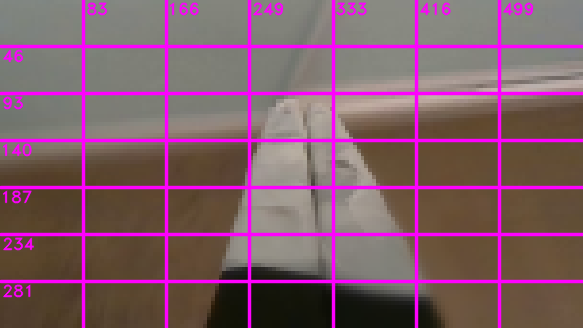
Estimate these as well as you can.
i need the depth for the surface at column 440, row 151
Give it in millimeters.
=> Maybe 1002 mm.
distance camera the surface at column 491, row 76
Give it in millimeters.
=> 818 mm, roughly.
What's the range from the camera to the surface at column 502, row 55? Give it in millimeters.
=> 751 mm or so.
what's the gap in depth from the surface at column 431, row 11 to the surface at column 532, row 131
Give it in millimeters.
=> I'd say 476 mm.
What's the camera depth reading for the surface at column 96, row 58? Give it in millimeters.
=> Close to 514 mm.
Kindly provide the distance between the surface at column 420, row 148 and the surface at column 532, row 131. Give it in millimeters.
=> They're about 282 mm apart.
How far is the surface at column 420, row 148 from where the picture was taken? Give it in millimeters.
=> 988 mm from the camera.
